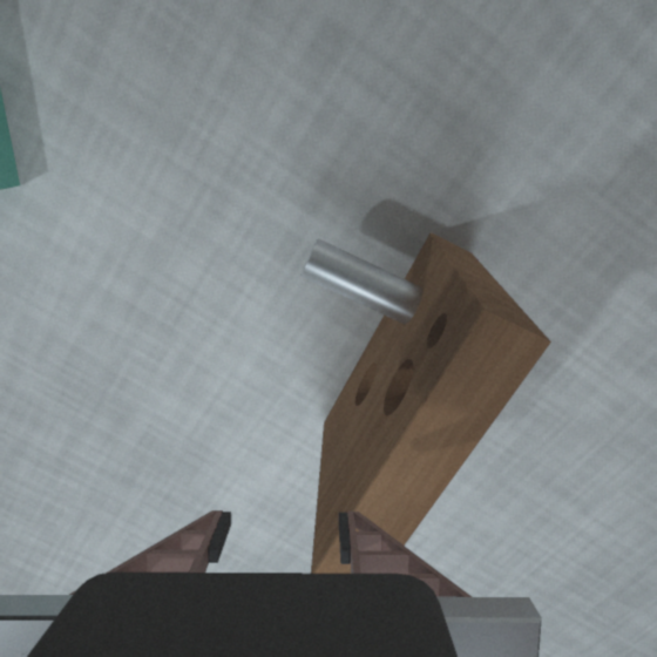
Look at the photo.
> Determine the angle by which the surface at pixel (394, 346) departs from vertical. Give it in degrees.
0
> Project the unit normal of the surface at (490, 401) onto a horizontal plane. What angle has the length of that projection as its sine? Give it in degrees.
0
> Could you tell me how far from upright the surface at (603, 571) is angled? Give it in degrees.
90
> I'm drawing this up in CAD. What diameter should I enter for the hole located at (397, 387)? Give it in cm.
2
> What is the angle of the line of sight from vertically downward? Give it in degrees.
23
